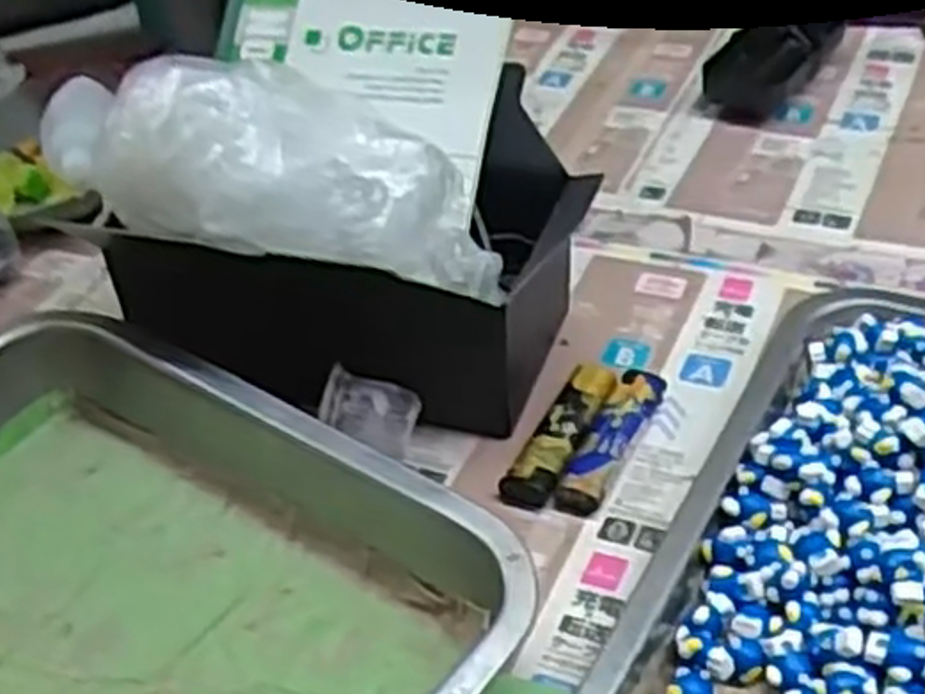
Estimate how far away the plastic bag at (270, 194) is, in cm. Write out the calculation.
Edges: (40, 119), (473, 200)
Actual size ≈ 17.9 cm
Apparent size = √((473 − 40)² + (200 − 119)²) = 441 px
Focal length ≈ 1160 px
Depth = focal length × actual size / apparent size = 1160 × 17.9 / 441 = 47.1 cm
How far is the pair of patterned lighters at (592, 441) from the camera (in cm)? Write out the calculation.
Edges: (618, 370), (532, 511)
Actual size ≈ 6.8 cm
Apparent size = √((618 − 532)² + (511 − 370)²) = 165 px
Depth = focal length × actual size / apparent size = 1160 × 6.8 / 165 = 47.8 cm
